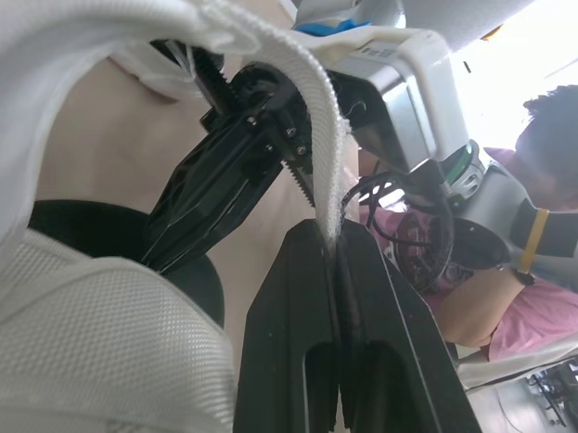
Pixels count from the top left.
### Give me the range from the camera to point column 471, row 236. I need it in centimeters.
Roughly 26.6 cm from the viewpoint.

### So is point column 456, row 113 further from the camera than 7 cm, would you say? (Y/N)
Y

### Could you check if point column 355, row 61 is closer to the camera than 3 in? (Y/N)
N

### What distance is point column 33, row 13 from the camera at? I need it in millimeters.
About 58 mm from the camera.

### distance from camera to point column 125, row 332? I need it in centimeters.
Estimated at 9.0 cm.

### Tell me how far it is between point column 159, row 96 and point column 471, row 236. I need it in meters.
Roughly 0.239 m.

